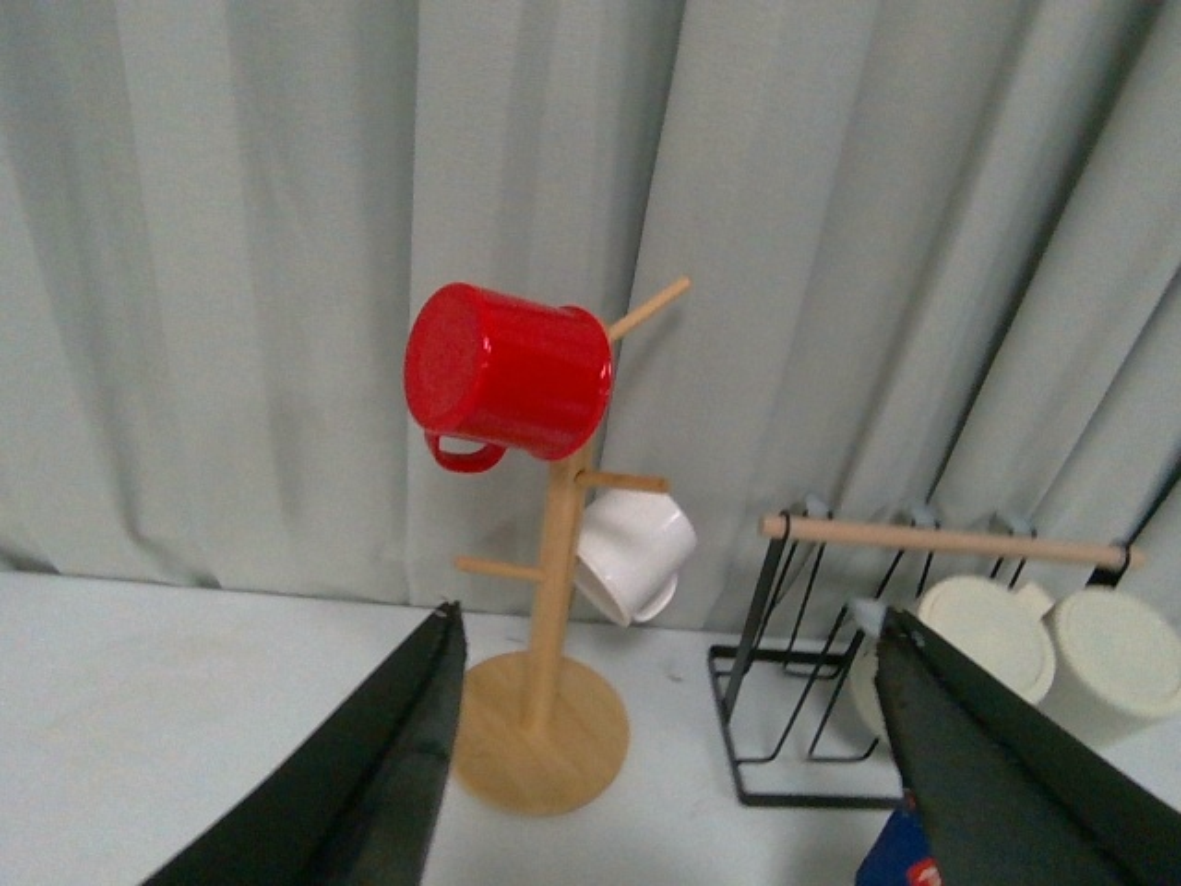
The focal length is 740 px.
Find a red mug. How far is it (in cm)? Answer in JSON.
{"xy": [506, 370], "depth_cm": 29.7}
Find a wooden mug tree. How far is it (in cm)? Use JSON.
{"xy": [543, 737], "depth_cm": 47.1}
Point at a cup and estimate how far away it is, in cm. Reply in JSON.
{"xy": [637, 539], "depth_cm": 42.7}
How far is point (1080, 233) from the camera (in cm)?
40.3
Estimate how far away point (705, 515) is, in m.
0.505
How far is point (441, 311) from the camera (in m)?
0.310
